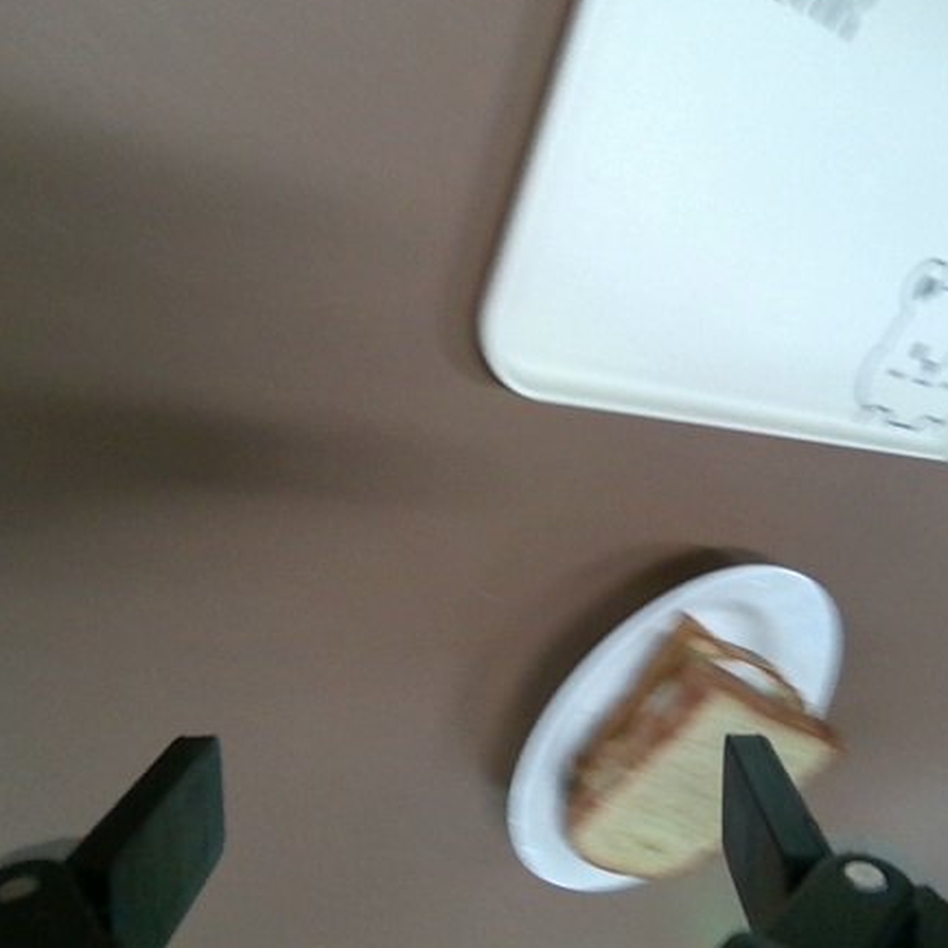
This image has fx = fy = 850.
The gap from the gripper tips to the plate at (771, 609) is around 35.8 centimeters.
